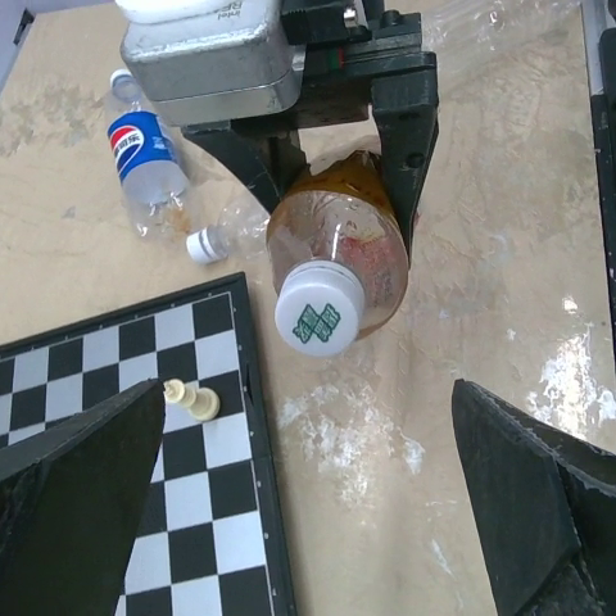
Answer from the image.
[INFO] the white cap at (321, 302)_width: 2.8 centimetres
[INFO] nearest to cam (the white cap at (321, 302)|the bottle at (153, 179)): the white cap
